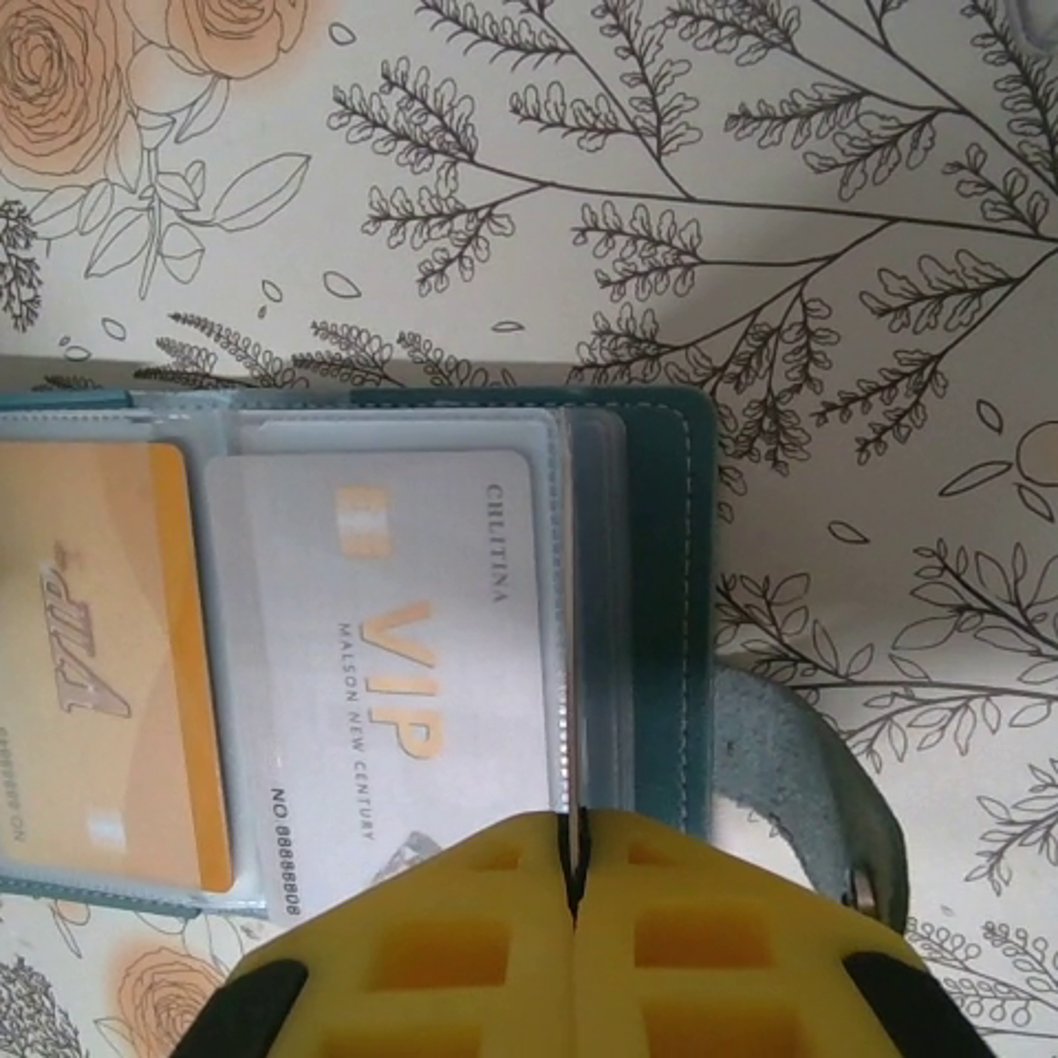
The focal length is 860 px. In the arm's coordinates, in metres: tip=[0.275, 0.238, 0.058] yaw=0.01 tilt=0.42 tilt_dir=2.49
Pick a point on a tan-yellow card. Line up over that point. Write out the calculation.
Tan-yellow card: pixel (71, 662)
Spot straight below the gripper: (651, 726)
Offset right in the image ≈ -0.109 m
Offset up in the image ≈ 0.000 m
Image right, in the arm's axes = (cos(yaw), sin(yaw)) = (cos(0.01), sin(0.01)) = (1.000, 0.010)
Image up, in the arm's axes = (-sin(yaw), cos(yaw)) = (-0.010, 1.000)
Move = offset right × image right + offset up × image up = -0.109 × (1.000, 0.010) + 0.000 × (-0.010, 1.000) = (-0.109, -0.001) m
Target = tip + move = (0.275, 0.238) + (-0.109, -0.001) = (0.166, 0.237) m
Length of the move = √((-0.109)² + (-0.001)²) = 0.109 m
Lined up to begin with (within 0.02 m)? 0.109 ≥ 0.02, so no
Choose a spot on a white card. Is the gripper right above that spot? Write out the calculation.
White card: pixel (402, 662)
Spot straight below the gripper: (651, 726)
Offset right in the image ≈ -0.039 m
Offset up in the image ≈ 0.007 m
Image right, in the arm's axes = (cos(yaw), sin(yaw)) = (cos(0.01), sin(0.01)) = (1.000, 0.010)
Image up, in the arm's axes = (-sin(yaw), cos(yaw)) = (-0.010, 1.000)
Move = offset right × image right + offset up × image up = -0.039 × (1.000, 0.010) + 0.007 × (-0.010, 1.000) = (-0.039, 0.007) m
Target = tip + move = (0.275, 0.238) + (-0.039, 0.007) = (0.236, 0.245) m
Length of the move = √((-0.039)² + 0.007²) = 0.040 m
Lined up (within 0.02 m)? 0.040 ≥ 0.02, so no
